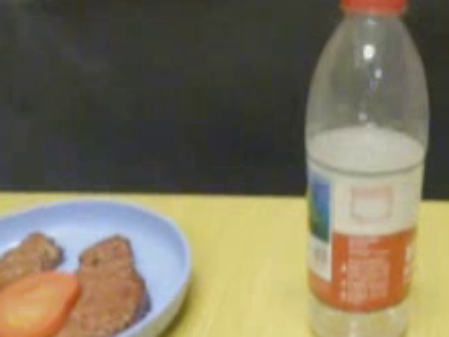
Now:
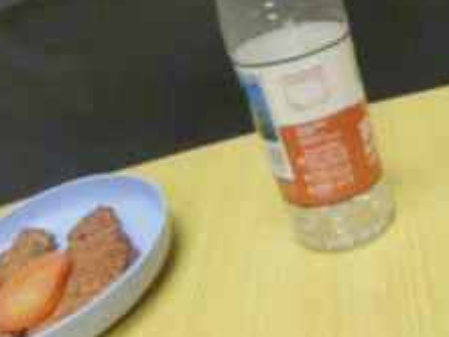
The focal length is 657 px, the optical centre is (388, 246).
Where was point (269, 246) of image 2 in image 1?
[280, 327]
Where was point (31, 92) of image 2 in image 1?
[72, 90]
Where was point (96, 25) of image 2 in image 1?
[158, 44]
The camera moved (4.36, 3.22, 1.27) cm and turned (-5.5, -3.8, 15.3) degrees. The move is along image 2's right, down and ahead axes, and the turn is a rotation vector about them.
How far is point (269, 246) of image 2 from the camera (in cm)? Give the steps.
Match in image 1: (280, 327)
Lens distortion: too large to triangulate
Depth: about 40.7 cm
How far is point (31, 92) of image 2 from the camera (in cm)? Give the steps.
Match in image 1: (72, 90)
Lens distortion: too large to triangulate
Depth: about 60.5 cm
